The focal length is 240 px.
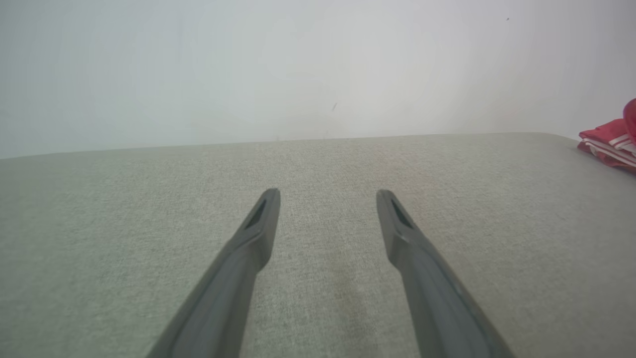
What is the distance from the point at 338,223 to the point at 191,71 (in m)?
0.411

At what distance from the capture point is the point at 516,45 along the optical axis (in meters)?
0.556

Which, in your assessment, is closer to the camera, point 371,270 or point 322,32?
point 371,270

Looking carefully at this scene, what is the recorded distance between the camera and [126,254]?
0.490 feet

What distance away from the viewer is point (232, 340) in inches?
2.45

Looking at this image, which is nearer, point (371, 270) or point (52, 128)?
point (371, 270)

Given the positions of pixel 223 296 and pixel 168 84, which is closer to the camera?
pixel 223 296

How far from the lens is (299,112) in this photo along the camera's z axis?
1.680ft

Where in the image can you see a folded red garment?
(608,146)

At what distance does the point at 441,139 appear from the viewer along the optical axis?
0.380m

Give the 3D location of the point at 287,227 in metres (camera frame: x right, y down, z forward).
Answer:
(-0.023, 0.028, 0.179)

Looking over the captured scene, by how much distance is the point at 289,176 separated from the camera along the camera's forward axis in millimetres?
242

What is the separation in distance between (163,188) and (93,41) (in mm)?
355

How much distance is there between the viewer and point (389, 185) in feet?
0.777

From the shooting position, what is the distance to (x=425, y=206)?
211mm

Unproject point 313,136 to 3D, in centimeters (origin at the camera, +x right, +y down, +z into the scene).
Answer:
(-1.2, -11.8, 54.8)

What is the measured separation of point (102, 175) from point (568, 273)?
1.316ft

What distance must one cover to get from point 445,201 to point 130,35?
20.29 inches
